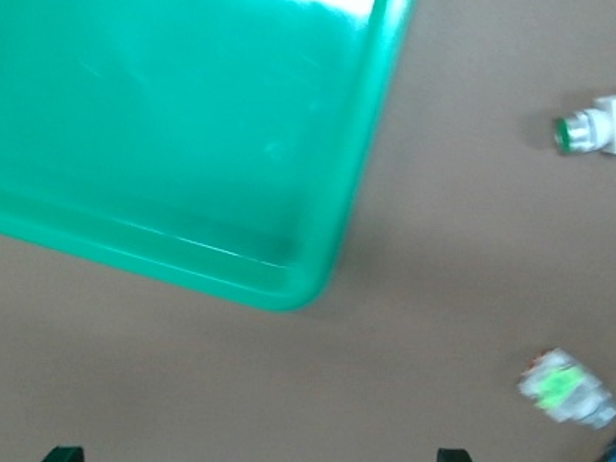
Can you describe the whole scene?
A shiny green tray with rounded corners fills the upper left, resting on a plain brownish-grey surface. On the right are two small pale fittings, one with a green ring at its end and the other blurry with a bright green patch. Dark tips, likely the gripper's, show along the bottom edge.
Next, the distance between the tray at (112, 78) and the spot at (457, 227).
26.9 cm
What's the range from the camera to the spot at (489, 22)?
39.9 cm
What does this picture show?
A green tray and two small fittings, which look like metal or plastic, lie on a plain brownish-grey surface.
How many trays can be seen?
One tray.
